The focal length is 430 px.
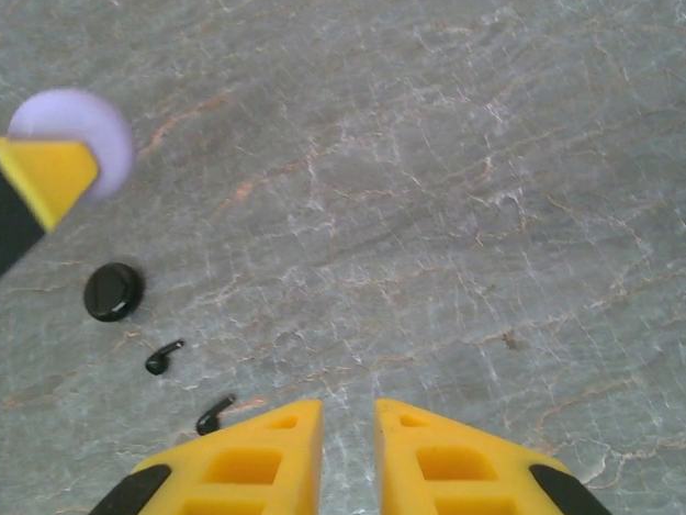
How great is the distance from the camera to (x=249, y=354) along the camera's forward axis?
32.1cm

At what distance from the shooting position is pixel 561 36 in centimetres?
32.1

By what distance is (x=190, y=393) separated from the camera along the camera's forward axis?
1.069 ft

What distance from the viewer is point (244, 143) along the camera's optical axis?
37.2 cm

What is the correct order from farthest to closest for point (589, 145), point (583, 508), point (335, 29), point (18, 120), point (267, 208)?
point (335, 29)
point (267, 208)
point (589, 145)
point (18, 120)
point (583, 508)

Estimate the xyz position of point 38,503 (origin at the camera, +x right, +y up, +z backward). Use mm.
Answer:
(-238, -193, -336)

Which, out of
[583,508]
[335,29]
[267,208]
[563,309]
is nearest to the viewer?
[583,508]

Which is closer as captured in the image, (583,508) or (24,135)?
(583,508)

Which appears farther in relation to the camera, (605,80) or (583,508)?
(605,80)

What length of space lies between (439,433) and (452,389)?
22.0cm

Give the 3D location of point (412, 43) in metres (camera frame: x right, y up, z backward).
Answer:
(0.057, 0.178, -0.354)

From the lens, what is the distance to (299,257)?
1.087 feet

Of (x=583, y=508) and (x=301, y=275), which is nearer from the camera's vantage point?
(x=583, y=508)

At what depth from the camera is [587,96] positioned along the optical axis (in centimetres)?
30.4

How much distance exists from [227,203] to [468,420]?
0.25 m

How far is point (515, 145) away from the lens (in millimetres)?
309

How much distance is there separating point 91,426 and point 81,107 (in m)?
0.27

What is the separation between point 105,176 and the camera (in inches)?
7.90

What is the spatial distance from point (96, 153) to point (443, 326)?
0.739ft

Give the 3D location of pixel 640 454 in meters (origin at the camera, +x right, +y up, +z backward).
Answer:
(0.171, -0.113, -0.244)

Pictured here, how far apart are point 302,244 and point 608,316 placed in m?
0.21

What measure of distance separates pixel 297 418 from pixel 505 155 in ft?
0.92

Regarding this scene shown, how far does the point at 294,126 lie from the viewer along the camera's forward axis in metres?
0.36
